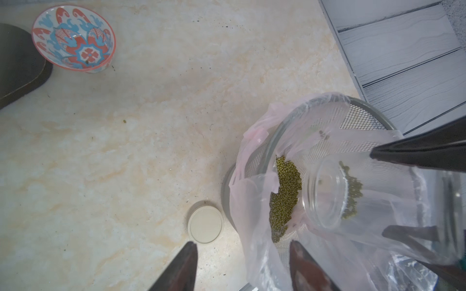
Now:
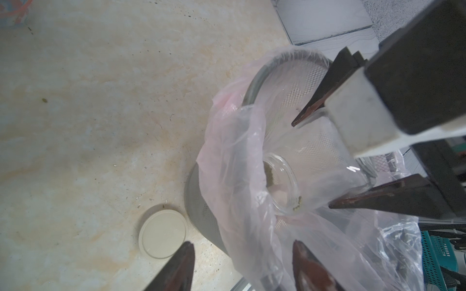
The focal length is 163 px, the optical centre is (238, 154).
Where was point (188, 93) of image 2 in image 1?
[225, 103]
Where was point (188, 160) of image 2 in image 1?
[224, 164]
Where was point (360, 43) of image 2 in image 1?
[423, 24]
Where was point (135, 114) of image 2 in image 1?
[183, 127]
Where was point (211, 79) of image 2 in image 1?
[245, 87]
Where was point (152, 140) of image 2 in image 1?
[196, 148]
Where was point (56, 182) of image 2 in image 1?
[134, 181]
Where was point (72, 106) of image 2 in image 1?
[141, 123]
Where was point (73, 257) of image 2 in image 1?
[147, 235]
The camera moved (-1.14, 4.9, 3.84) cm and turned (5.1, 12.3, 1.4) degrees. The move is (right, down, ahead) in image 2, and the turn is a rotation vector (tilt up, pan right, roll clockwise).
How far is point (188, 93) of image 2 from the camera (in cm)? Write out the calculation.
Match in image 1: (225, 103)
Lens distortion: small
Corrected for the turn = (225, 103) rotated by (-5.1, -12.3, -1.4) degrees = (188, 118)
Shift in y = 118 − 93 = 25 px
Pixels from centre = 118 − 154 = -36 px
Depth = (focal length × move down − pixels from centre × move ahead) ÷ shift = (163 × 4.9 − (-36) × 3.84) ÷ 25 = (798.7 − (-138.24)) ÷ 25 = 936.94 ÷ 25 = 37.5 cm
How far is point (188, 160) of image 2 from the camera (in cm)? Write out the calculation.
Match in image 1: (224, 164)
Lens distortion: small
Corrected for the turn = (224, 164) rotated by (-5.1, -12.3, -1.4) degrees = (188, 180)
Shift in y = 180 − 160 = 20 px
Pixels from centre = 180 − 154 = 26 px
Depth = (focal length × move down − pixels from centre × move ahead) ÷ shift = (163 × 4.9 − 26 × 3.84) ÷ 20 = (798.7 − 99.84) ÷ 20 = 698.86 ÷ 20 = 34.9 cm
